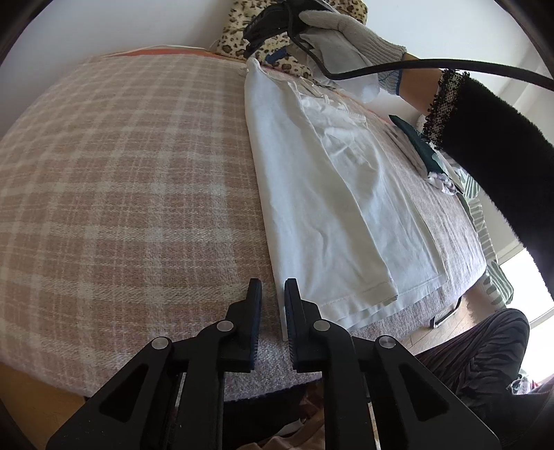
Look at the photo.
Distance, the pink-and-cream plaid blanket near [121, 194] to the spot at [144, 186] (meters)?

approx 0.019 m

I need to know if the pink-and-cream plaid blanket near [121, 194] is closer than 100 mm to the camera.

Nope

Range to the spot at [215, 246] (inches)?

5.4 in or so.

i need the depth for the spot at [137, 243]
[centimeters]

11.6 cm from the camera.

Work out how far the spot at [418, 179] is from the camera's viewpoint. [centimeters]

39.2 cm, roughly.

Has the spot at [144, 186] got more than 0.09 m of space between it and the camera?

Yep

